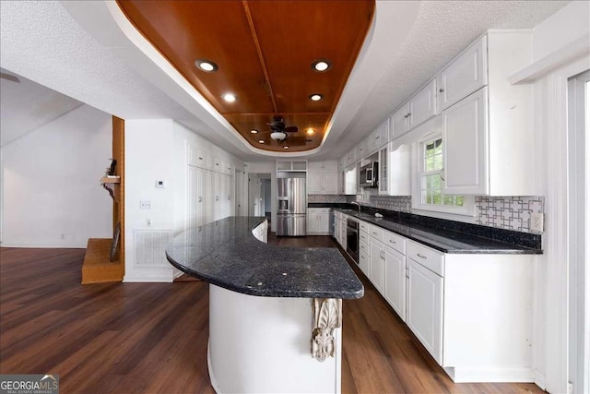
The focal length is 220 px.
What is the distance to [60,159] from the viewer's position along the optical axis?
17.6 feet

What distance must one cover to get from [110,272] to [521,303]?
4660mm

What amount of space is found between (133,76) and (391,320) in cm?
349

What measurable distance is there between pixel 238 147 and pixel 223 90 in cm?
236

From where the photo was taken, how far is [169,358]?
5.64 feet

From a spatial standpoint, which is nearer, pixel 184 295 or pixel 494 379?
pixel 494 379

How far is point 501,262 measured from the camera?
4.84 feet

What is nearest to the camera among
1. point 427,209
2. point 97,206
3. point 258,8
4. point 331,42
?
point 258,8

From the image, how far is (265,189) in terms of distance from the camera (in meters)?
11.7

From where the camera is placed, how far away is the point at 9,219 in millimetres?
5344

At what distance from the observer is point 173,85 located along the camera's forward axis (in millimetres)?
2057

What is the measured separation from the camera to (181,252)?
143 centimetres

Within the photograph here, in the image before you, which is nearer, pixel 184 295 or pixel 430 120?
pixel 430 120

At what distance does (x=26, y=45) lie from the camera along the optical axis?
163cm

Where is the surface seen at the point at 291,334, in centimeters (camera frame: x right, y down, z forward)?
(-2, 67, 108)

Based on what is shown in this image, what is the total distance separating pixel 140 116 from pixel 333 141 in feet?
10.3

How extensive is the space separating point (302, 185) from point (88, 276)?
488cm

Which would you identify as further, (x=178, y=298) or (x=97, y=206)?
(x=97, y=206)

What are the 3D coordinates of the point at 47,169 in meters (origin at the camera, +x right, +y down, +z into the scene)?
(-6.00, -0.67, 5.37)

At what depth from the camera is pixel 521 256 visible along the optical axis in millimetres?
1471

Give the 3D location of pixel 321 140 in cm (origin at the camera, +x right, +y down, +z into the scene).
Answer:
(59, -126, 496)

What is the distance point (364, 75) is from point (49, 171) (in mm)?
7431

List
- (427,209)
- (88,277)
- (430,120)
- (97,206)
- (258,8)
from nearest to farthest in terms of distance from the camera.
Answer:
(258,8), (430,120), (427,209), (88,277), (97,206)
